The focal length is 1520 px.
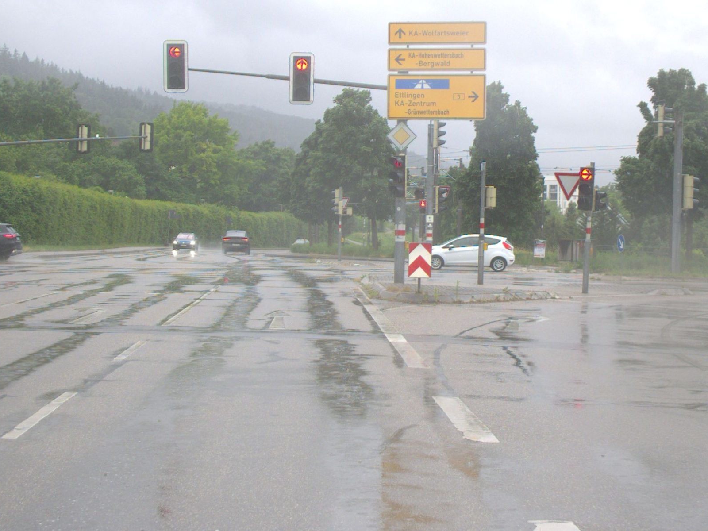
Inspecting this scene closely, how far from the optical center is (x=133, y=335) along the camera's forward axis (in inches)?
810

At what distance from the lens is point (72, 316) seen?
23.9 m

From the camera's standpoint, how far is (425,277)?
33068mm

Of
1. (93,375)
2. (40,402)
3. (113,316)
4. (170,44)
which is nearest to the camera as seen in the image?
(40,402)

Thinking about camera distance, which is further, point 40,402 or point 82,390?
point 82,390

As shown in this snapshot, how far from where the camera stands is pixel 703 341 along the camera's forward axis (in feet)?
78.1

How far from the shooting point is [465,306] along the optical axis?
3114 cm

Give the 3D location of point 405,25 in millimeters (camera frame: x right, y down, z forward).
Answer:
(1360, -6295, 40103)

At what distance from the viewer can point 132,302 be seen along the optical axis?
28.5 m

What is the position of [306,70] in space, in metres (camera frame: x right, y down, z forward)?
(-1.25, -5.11, 39.91)

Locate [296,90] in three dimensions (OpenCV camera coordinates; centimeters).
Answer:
(-151, -460, 3997)

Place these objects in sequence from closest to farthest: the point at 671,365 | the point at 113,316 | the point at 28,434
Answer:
the point at 28,434 → the point at 671,365 → the point at 113,316

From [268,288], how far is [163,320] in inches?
660

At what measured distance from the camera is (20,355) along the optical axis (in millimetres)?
17191

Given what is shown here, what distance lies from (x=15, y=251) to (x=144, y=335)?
42.2m

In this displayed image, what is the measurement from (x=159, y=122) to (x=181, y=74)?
29.8 metres

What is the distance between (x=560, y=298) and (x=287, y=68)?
9.67m

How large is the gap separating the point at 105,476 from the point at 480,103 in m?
31.4

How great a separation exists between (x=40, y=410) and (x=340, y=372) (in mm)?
20751

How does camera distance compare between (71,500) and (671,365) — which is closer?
(71,500)

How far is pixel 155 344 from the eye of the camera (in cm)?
1900

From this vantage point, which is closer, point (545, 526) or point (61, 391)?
point (545, 526)

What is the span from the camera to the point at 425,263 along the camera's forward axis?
1298 inches
